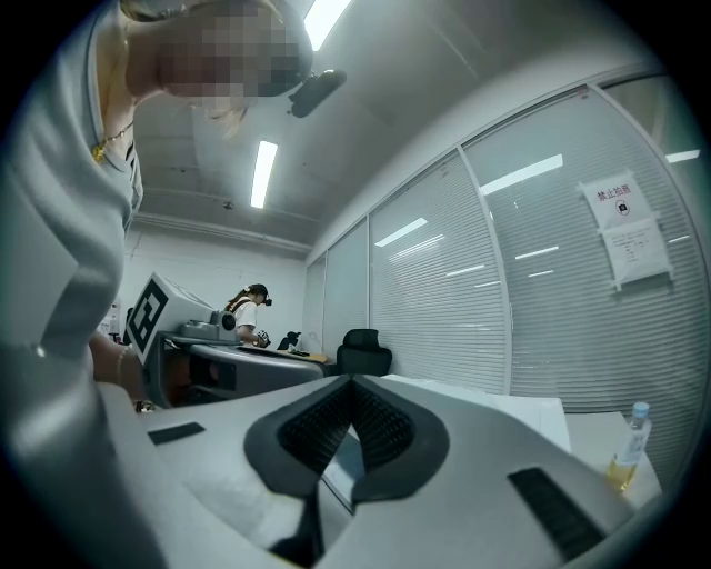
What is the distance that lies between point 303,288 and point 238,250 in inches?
63.68

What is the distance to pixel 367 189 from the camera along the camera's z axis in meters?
1.80

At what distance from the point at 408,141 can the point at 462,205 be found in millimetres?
1053

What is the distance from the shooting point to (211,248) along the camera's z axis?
2.77m

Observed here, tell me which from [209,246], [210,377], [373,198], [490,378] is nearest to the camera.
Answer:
[210,377]

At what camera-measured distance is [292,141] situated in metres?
1.76

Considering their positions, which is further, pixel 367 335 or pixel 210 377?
pixel 367 335

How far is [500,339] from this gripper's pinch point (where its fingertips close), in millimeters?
882

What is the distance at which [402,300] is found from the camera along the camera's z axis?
1.21m

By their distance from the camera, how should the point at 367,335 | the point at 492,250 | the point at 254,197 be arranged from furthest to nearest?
the point at 254,197 → the point at 367,335 → the point at 492,250

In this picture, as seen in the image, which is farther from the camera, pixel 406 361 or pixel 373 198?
pixel 373 198

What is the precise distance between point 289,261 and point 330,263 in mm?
1520

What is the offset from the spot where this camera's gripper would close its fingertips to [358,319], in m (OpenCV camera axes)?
(0.029, 0.231, 1.540)

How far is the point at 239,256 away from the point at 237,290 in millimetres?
724

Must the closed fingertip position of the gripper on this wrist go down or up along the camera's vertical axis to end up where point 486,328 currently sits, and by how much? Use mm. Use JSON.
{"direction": "down", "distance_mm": 132}

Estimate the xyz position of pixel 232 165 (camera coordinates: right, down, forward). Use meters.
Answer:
(-1.838, -1.880, 1.812)

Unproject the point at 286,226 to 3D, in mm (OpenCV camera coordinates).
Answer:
(-1491, -1382, 3292)

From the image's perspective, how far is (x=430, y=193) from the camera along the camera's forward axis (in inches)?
42.46

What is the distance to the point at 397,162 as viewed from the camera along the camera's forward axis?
1405 mm

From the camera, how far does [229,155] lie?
1.65m

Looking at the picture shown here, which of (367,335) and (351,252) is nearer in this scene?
(367,335)

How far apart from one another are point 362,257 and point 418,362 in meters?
1.14

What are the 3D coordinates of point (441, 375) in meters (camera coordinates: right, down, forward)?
(0.498, 0.490, 0.857)

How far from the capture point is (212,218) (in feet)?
8.35

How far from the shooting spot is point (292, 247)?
10.655 ft

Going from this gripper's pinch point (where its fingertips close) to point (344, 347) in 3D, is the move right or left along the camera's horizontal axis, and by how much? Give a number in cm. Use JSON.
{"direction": "left", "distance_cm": 8.9}

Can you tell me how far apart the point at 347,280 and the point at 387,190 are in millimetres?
1059
